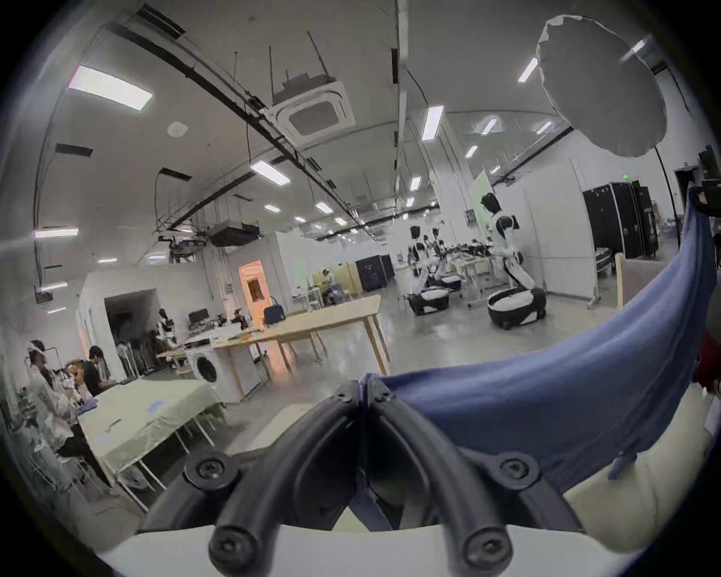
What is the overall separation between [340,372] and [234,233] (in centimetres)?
574.3

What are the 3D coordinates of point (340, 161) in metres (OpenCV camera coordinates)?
(-0.710, -4.452, 6.575)

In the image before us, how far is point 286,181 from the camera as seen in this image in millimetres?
4104

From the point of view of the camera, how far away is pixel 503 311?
197.9cm

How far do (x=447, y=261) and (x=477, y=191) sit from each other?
1.782m

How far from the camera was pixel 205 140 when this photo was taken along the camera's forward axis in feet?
11.060

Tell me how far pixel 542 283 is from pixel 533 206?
1.147 meters

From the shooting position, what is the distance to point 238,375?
80.63 inches

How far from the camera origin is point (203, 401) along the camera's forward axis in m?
1.222

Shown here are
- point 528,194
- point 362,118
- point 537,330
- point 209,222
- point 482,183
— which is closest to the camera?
point 537,330

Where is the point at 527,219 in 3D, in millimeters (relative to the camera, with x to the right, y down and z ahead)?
(2470, -1040, 2419)

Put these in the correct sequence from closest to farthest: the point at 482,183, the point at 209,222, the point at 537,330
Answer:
the point at 537,330, the point at 482,183, the point at 209,222

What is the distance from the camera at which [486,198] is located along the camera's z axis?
1.980 metres

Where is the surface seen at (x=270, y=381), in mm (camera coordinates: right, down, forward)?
(-1196, 1215, 2492)

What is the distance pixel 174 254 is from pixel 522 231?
30.325ft

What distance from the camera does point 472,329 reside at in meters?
2.381

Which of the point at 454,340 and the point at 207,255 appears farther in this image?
the point at 207,255

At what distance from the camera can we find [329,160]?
6.371m

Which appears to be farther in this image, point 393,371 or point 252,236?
point 252,236

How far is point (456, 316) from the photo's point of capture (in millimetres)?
3063

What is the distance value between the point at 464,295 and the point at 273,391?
12.053 feet

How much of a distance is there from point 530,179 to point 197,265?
9158 millimetres

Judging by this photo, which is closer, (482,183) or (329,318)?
(329,318)
